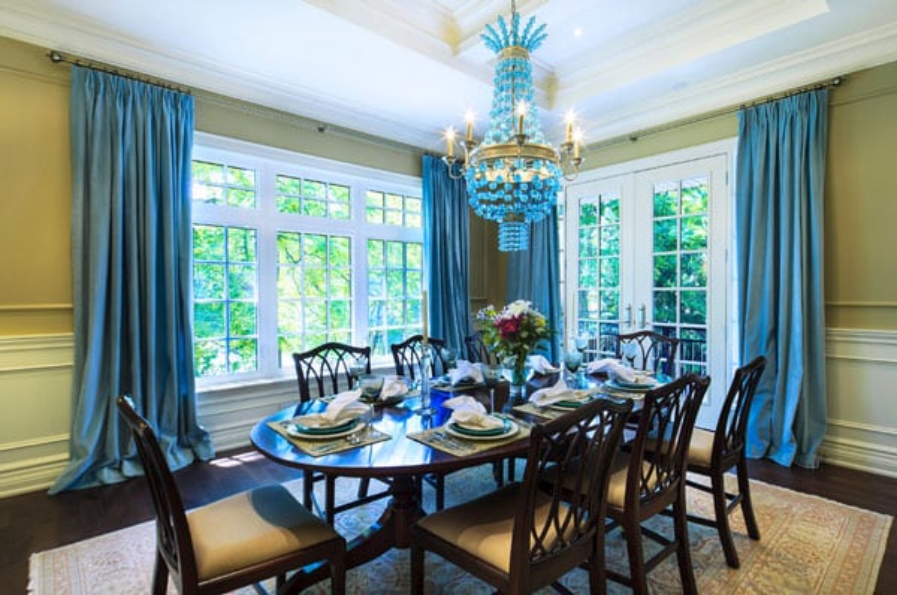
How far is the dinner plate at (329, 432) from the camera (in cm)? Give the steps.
Edge pixels: (285, 431), (362, 428)
Physical span: about 28.5 cm
Span in the image = sqrt((362 - 285)^2 + (431 - 428)^2) = 77 px
Focal length: about 470 px
Distance = focal length * physical span / span in the image = 470 * 28.5 / 77 = 174.0 cm
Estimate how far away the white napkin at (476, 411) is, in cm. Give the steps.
Edge pixels: (443, 405), (502, 422)
Physical span: about 23.4 cm
Span in the image = sqrt((502 - 443)^2 + (422 - 405)^2) = 61 px
Distance = focal length * physical span / span in the image = 470 * 23.4 / 61 = 180.3 cm
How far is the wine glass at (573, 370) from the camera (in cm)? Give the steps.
Edge pixels: (572, 349), (574, 387)
Physical span: about 21.0 cm
Span in the image = sqrt((574 - 572)^2 + (387 - 349)^2) = 38 px
Distance = focal length * physical span / span in the image = 470 * 21.0 / 38 = 259.7 cm
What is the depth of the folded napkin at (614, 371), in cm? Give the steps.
Edge pixels: (587, 365), (635, 375)
Physical span: about 27.1 cm
Span in the image = sqrt((635 - 587)^2 + (375 - 365)^2) = 49 px
Distance = focal length * physical span / span in the image = 470 * 27.1 / 49 = 259.9 cm
